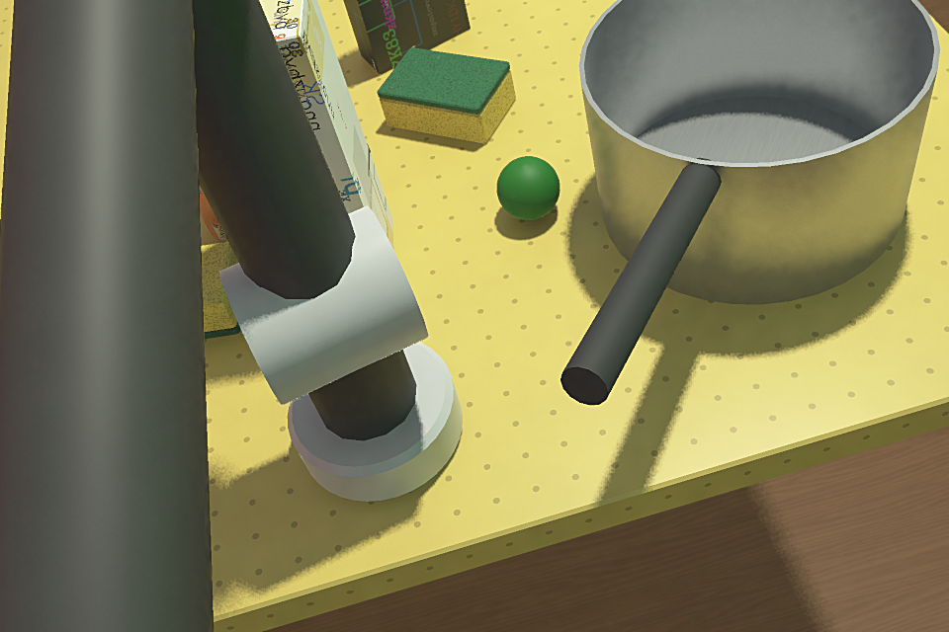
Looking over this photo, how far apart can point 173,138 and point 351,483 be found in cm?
28.9

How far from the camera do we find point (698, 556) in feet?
4.89

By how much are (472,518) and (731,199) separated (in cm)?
22.3

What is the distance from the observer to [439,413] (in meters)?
0.56

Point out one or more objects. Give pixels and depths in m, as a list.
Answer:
- ball [528,188]: 0.663 m

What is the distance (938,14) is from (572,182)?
1803mm

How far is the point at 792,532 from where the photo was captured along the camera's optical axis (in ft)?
4.88

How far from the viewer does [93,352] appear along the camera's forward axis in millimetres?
264

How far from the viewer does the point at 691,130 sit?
0.72 meters

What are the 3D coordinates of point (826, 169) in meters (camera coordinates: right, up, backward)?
(0.183, 0.076, -0.530)

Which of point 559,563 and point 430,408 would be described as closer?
point 430,408

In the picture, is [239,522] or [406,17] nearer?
[239,522]

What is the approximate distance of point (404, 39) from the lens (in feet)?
2.70

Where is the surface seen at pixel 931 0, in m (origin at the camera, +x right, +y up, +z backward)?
(0.986, 0.681, -2.196)

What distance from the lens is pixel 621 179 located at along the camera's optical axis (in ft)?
1.95

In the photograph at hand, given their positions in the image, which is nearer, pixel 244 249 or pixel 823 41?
pixel 244 249

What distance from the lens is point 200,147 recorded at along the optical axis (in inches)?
17.07

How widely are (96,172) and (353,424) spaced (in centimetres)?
28.2
